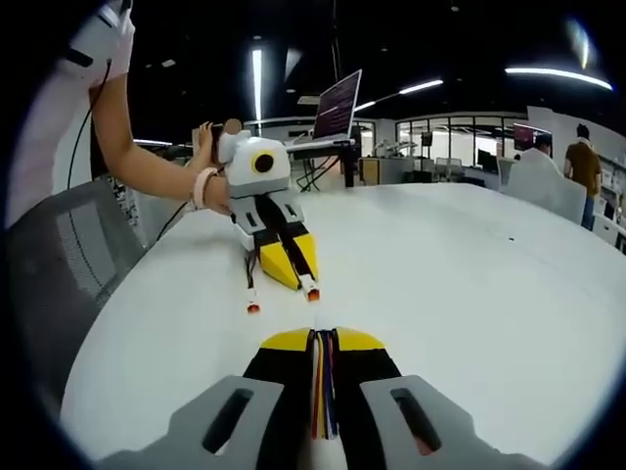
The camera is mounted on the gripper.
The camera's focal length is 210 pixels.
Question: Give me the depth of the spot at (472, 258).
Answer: About 20.8 centimeters.

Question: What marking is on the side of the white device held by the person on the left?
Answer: It has a yellow circle with a dark centre.

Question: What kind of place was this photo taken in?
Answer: It was taken in a large indoor office or workshop with a dark ceiling and strip lights.

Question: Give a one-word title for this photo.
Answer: Robotics

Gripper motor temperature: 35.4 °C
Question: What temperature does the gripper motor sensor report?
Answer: The gripper motor temperature is 35.4 °C.

